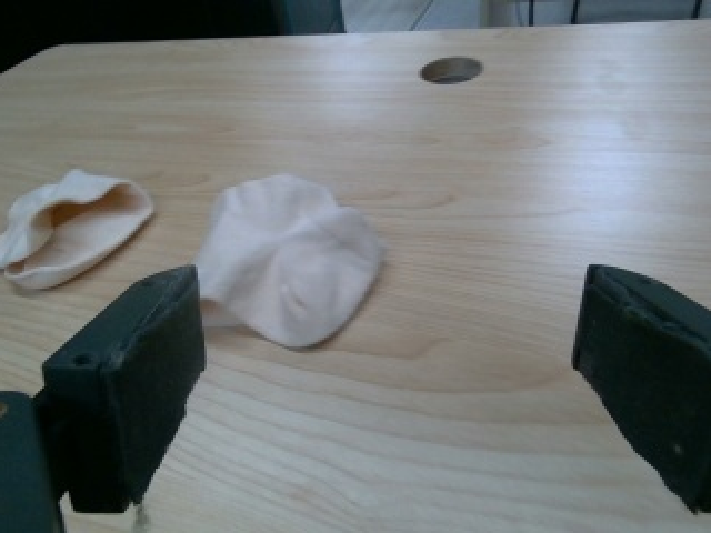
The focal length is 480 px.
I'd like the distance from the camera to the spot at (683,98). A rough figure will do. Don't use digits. thirty-one centimetres
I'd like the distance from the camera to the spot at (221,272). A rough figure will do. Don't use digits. twenty-two centimetres
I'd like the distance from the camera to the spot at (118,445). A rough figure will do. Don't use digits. six centimetres
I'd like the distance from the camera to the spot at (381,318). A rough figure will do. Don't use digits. twenty-two centimetres
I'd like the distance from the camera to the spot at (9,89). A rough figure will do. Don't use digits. fifty-three centimetres
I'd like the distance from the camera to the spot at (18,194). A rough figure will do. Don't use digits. thirty-six centimetres
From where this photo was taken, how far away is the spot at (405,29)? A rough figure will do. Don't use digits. two hundred eleven centimetres
